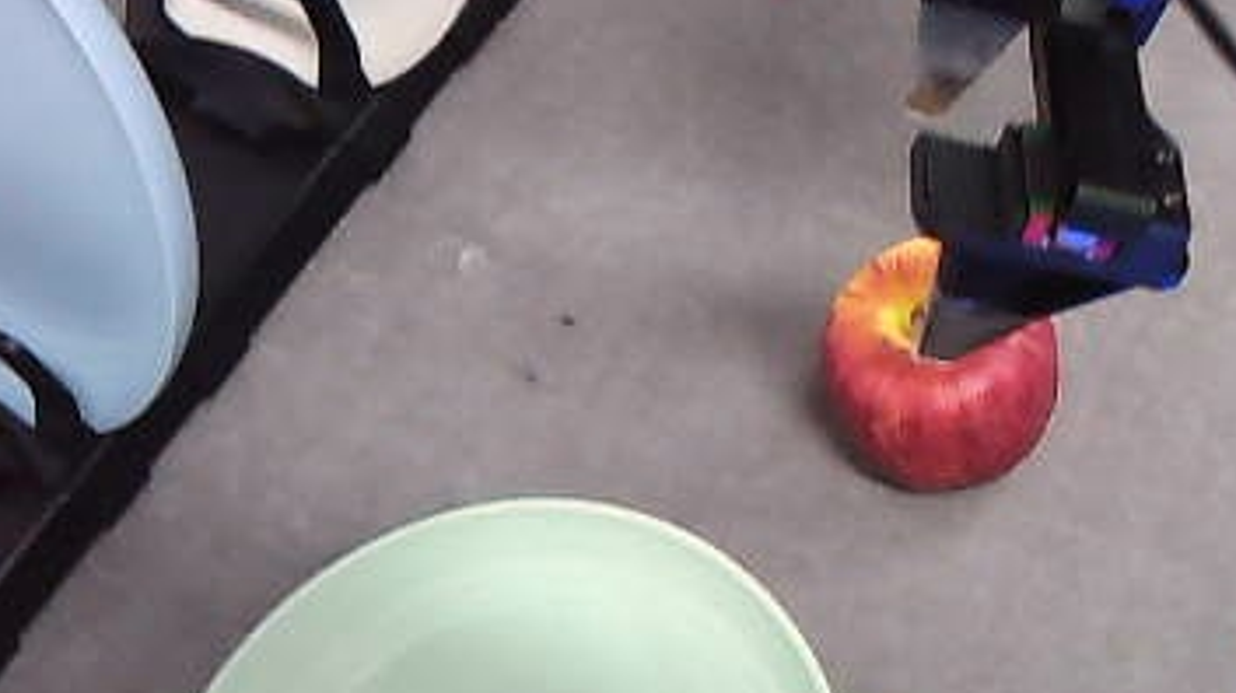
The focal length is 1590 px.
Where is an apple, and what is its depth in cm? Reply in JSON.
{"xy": [922, 421], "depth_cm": 44.8}
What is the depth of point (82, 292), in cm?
50.8
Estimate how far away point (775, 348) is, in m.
0.528
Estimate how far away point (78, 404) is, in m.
0.510
